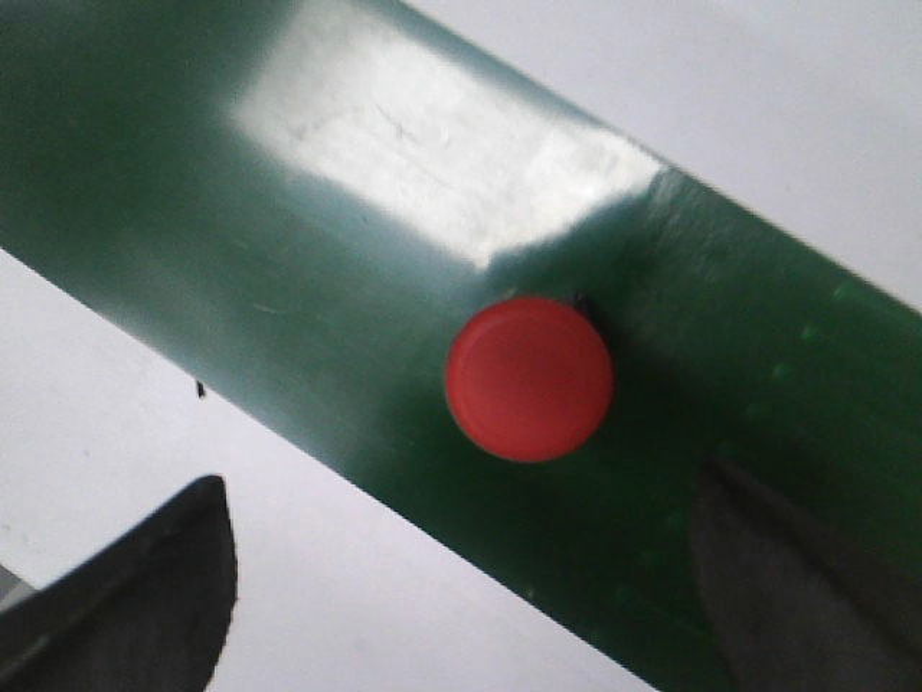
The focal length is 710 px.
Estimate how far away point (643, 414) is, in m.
0.224
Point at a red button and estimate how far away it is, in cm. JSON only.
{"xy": [529, 381], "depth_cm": 16.6}
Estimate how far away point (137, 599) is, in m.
0.084
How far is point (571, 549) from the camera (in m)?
0.231
